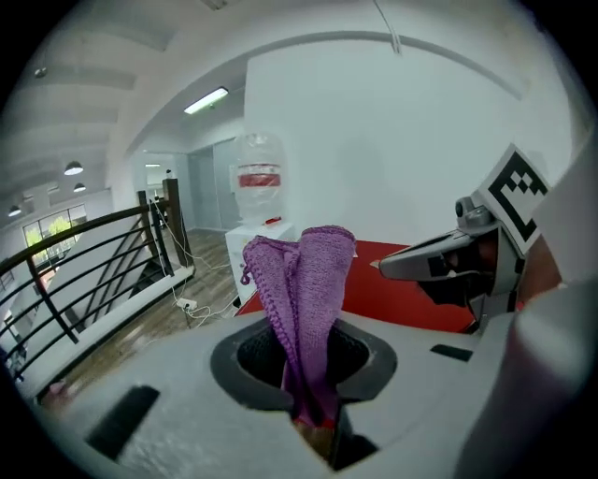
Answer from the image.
Q1. Figure out whether the spot at pixel x=414, y=237 or the spot at pixel x=386, y=301 is nearer the camera.
A1. spot at pixel x=386, y=301

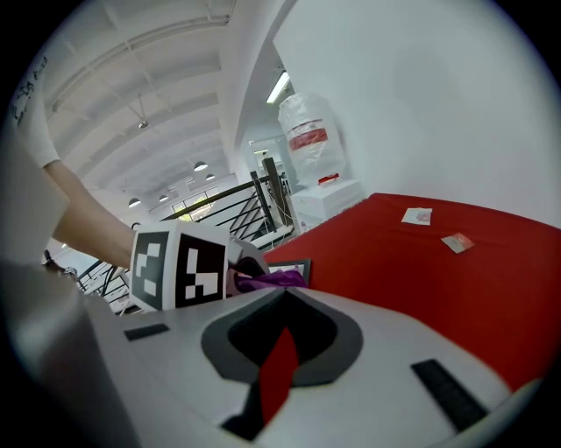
Q2. Figure out whether the spot at pixel x=266, y=269 or the spot at pixel x=202, y=175 is nearer the camera.
A2. spot at pixel x=266, y=269

